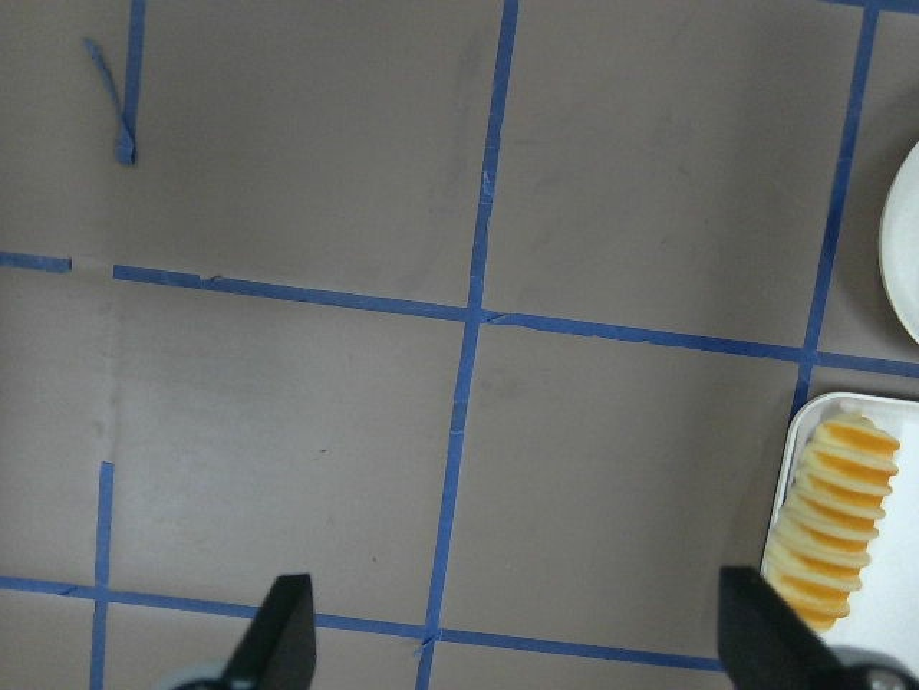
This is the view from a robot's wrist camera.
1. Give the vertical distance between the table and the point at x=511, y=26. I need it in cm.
~0.0 cm
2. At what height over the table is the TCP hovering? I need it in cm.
~31.0 cm
